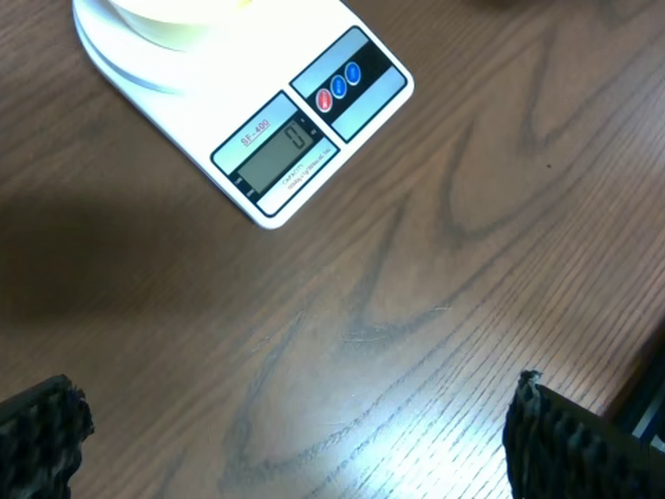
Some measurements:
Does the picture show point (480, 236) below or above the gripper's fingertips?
above

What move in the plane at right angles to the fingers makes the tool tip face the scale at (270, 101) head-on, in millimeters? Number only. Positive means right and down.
-18, -30

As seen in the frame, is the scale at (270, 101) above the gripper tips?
yes

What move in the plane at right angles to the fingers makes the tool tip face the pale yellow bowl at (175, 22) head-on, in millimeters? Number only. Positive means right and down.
-63, -76

